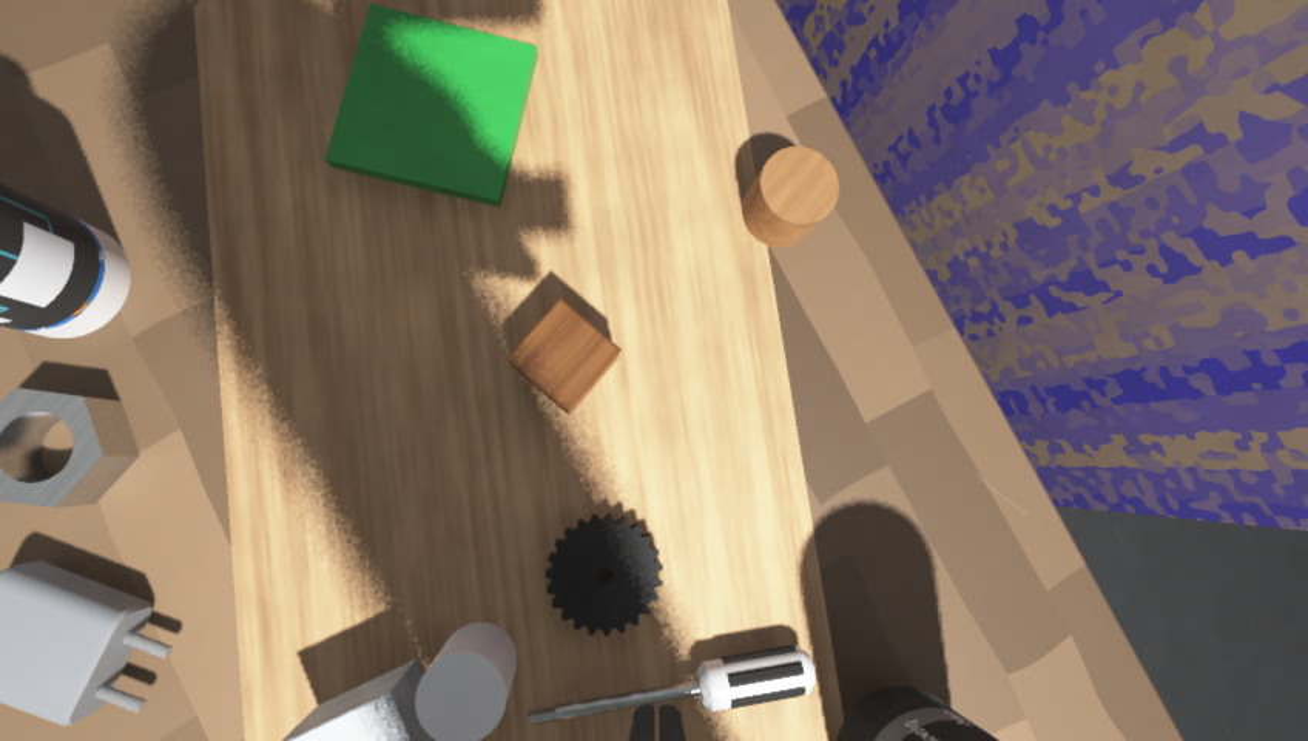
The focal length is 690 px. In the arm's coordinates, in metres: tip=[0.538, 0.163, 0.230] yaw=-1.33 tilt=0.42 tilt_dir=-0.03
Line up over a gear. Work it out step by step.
Gear: at (603, 593)
Going straight down, the gripper lands at: (605, 554)
Gap right in the image ≈ 0.000 m
Gap up in the image ≈ -0.014 m
Image right, in the arm's axes = (cos(yaw), sin(yaw)) = (cos(-1.33), sin(-1.33)) = (0.238, -0.971)
Image up, in the arm's axes = (-sin(yaw), cos(yaw)) = (0.971, 0.238)
Move = gap right × image right + gap up × image up = 0.000 × (0.238, -0.971) + (-0.014) × (0.971, 0.238) = (-0.014, -0.003) m
Goal = tip + move = (0.538, 0.163) + (-0.014, -0.003) = (0.524, 0.160) m
Distance to move = √((-0.014)² + (-0.003)²) = 0.014 m
Lined up already (within 0.02 m)? 0.014 < 0.02, so yes
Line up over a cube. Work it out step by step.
Cube: at (563, 355)
Going straight down, the gripper lands at: (605, 554)
Gap right in the image ≈ -0.017 m
Gap up in the image ≈ 0.073 m
Image right, in the arm's axes = (cos(yaw), sin(yaw)) = (cos(-1.33), sin(-1.33)) = (0.238, -0.971)
Image up, in the arm's axes = (-sin(yaw), cos(yaw)) = (0.971, 0.238)
Move = gap right × image right + gap up × image up = -0.017 × (0.238, -0.971) + 0.073 × (0.971, 0.238) = (0.067, 0.034) m
Goal = tip + move = (0.538, 0.163) + (0.067, 0.034) = (0.605, 0.197) m
Distance to move = √(0.067² + 0.034²) = 0.075 m
Lined up already (within 0.02 m)? 0.075 ≥ 0.02, so no
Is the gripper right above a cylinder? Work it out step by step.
Cylinder: at (468, 684)
Going straight down, the gripper lands at: (605, 554)
Gap right in the image ≈ -0.046 m
Gap up in the image ≈ -0.036 m
Image right, in the arm's axes = (cos(yaw), sin(yaw)) = (cos(-1.33), sin(-1.33)) = (0.238, -0.971)
Image up, in the arm's axes = (-sin(yaw), cos(yaw)) = (0.971, 0.238)
Move = gap right × image right + gap up × image up = -0.046 × (0.238, -0.971) + (-0.036) × (0.971, 0.238) = (-0.046, 0.036) m
Goal = tip + move = (0.538, 0.163) + (-0.046, 0.036) = (0.492, 0.199) m
Distance to move = √((-0.046)² + 0.036²) = 0.058 m
Lined up (within 0.02 m)? 0.058 ≥ 0.02, so no
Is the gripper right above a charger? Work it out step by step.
Charger: at (67, 642)
Going straight down, the gripper lands at: (605, 554)
Gap right in the image ≈ -0.179 m
Gap up in the image ≈ -0.024 m
Image right, in the arm's axes = (cos(yaw), sin(yaw)) = (cos(-1.33), sin(-1.33)) = (0.238, -0.971)
Image up, in the arm's axes = (-sin(yaw), cos(yaw)) = (0.971, 0.238)
Move = gap right × image right + gap up × image up = -0.179 × (0.238, -0.971) + (-0.024) × (0.971, 0.238) = (-0.066, 0.168) m
Goal = tip + move = (0.538, 0.163) + (-0.066, 0.168) = (0.472, 0.331) m
Distance to move = √((-0.066)² + 0.168²) = 0.180 m
Lined up (within 0.02 m)? 0.180 ≥ 0.02, so no
